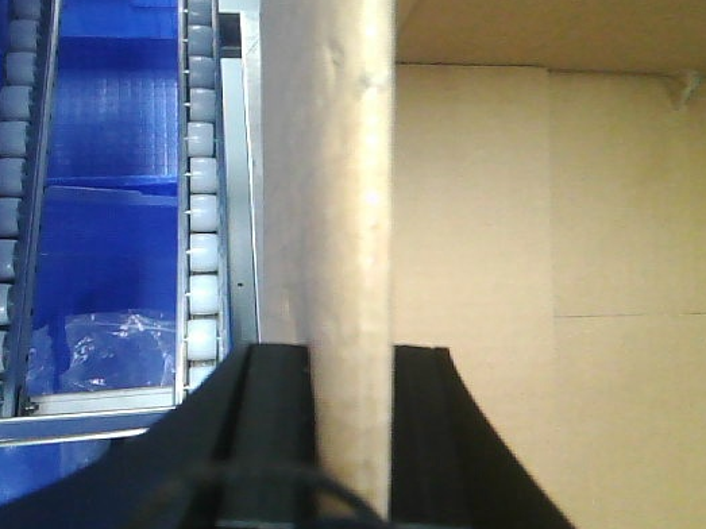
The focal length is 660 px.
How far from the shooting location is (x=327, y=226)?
9.2 cm

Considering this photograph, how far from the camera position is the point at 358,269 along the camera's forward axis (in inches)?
3.53

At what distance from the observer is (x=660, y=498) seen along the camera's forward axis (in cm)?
34.8

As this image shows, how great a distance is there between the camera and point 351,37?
89mm

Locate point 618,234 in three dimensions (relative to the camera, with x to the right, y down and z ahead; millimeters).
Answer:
(140, -16, 359)

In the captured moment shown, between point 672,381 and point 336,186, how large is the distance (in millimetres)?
324

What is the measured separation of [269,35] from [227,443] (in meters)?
0.094

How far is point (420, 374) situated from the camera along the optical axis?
0.104m

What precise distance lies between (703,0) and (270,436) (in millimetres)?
285

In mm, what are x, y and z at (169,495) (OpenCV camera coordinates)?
(-19, 24, 71)

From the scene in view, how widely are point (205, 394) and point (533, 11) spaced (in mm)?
249

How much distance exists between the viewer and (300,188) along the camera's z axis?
0.105 meters

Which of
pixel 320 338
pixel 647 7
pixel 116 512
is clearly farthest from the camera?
pixel 647 7

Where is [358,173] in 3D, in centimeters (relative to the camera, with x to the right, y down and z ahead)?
(0.1, -1.2, 8.9)

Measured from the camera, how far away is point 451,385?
0.335 ft

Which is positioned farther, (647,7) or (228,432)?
(647,7)

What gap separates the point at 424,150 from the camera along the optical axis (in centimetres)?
33.4

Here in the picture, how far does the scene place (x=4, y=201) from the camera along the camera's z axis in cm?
49.8

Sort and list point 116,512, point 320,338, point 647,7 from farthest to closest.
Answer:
point 647,7 → point 320,338 → point 116,512

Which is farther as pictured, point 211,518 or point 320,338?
point 320,338

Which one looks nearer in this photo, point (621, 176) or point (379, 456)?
point (379, 456)

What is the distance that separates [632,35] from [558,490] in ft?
0.722

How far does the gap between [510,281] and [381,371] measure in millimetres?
258
